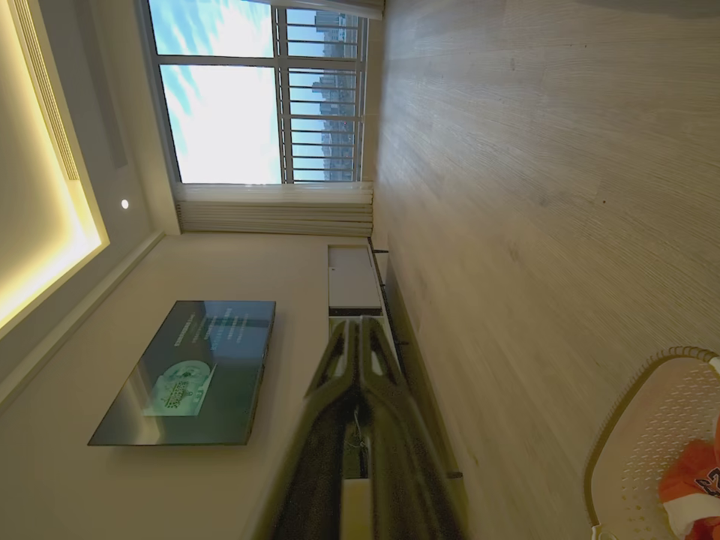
<question>Say the depth of the spot at <491, 274>. Round it.</question>
<answer>1.2 m</answer>
<question>What distance is the spot at <322, 148> from the camera at? Round it.</question>
<answer>4.1 m</answer>
<question>Now find how far the spot at <15, 328> is from the spot at <62, 453>. Round it.</question>
<answer>1.2 m</answer>
<question>Please report the distance between the lens and the spot at <62, 453>. Round it.</question>
<answer>1.8 m</answer>
<question>How far off is the spot at <15, 328> from whoever took this picture? Round it.</question>
<answer>2.4 m</answer>
